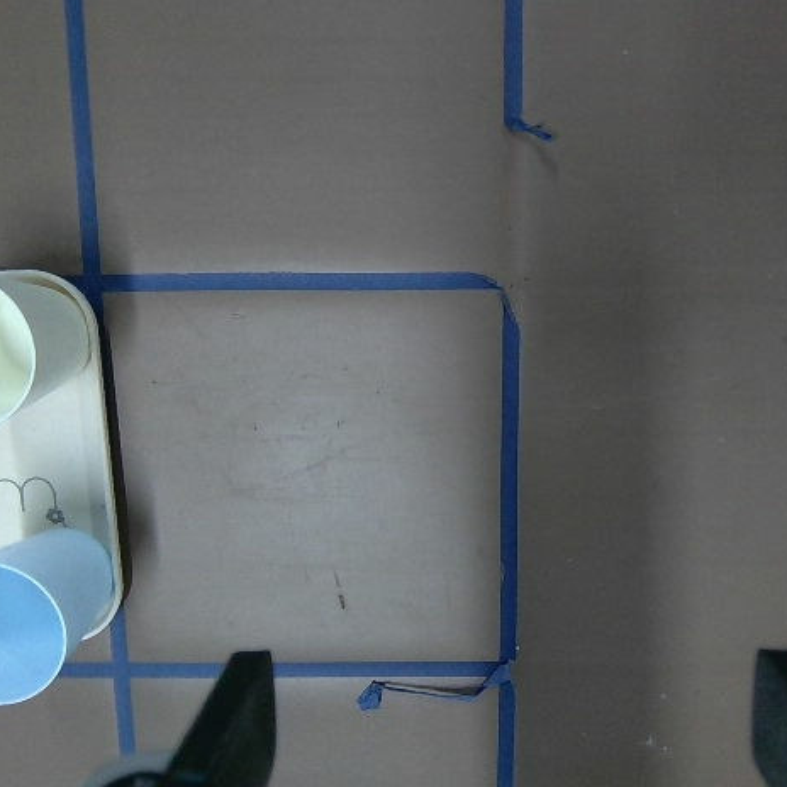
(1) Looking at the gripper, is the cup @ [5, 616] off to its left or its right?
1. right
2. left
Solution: 2. left
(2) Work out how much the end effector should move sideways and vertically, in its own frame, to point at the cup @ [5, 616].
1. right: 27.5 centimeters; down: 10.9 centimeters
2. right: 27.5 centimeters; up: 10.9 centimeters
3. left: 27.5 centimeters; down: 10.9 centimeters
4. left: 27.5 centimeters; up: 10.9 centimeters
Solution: 3. left: 27.5 centimeters; down: 10.9 centimeters
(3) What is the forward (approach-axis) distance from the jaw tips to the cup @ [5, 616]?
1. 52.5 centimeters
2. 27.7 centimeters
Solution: 2. 27.7 centimeters
